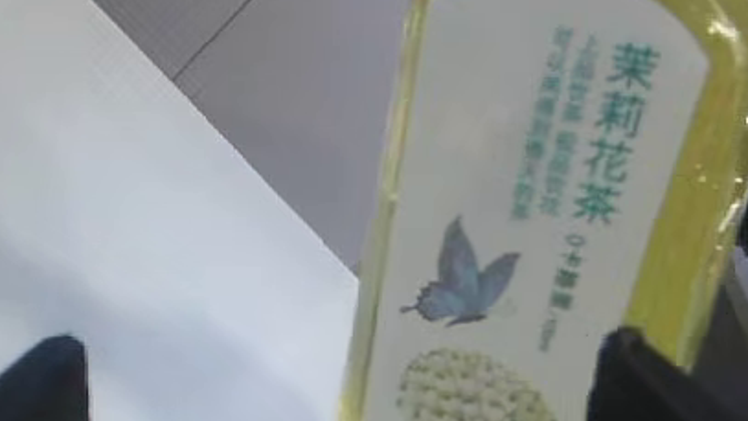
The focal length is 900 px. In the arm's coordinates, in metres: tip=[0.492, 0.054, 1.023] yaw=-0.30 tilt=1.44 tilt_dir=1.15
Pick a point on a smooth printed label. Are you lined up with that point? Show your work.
Smooth printed label: at (519, 300)
Spot straight below the gripper: below the picture
Offset right in the picture ≈ 0.020 m
Offset up in the picture ≈ 0.021 m
Picture right, in the arm's axes = (cos(yaw), sin(yaw)) = (cos(-0.30), sin(-0.30)) = (0.955, -0.296)
Picture up, in the arm's axes = (-sin(yaw), cos(yaw)) = (0.296, 0.955)
Move = offset right × picture right + offset up × picture up = 0.020 × (0.955, -0.296) + 0.021 × (0.296, 0.955) = (0.025, 0.014) m
New position = tip + move = (0.492, 0.054) + (0.025, 0.014) = (0.517, 0.068) m
Length of the move = √(0.025² + 0.014²) = 0.029 m
Lined up (within 0.02 m)? 0.029 ≥ 0.02, so no
